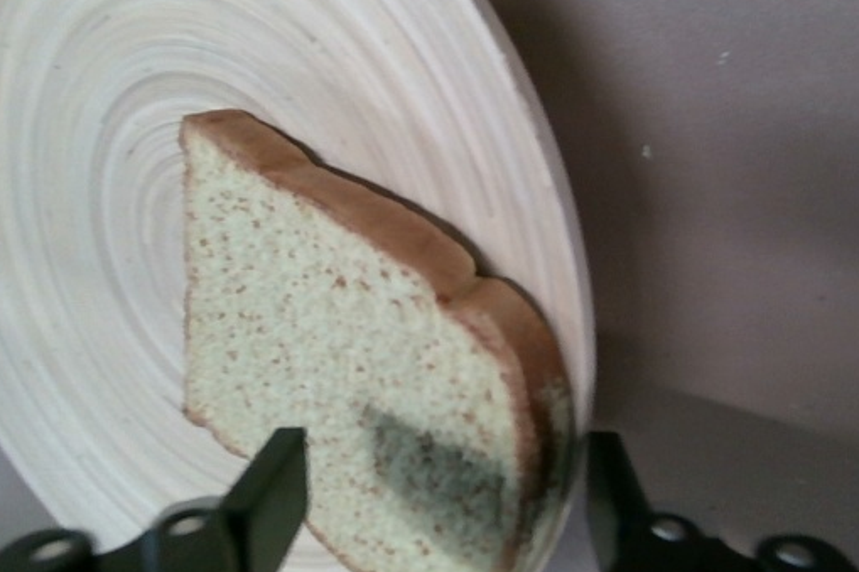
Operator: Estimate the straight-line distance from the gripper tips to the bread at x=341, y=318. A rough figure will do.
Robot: Around 2 inches.
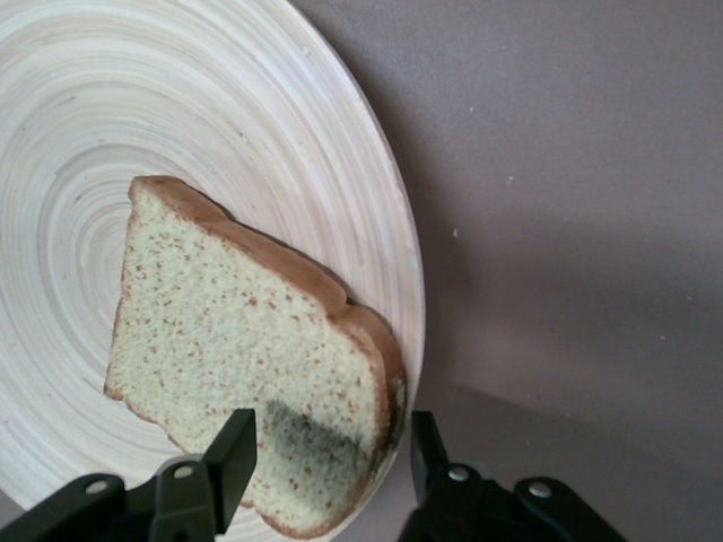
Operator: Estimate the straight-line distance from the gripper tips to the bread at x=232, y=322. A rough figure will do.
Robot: Around 2 inches.
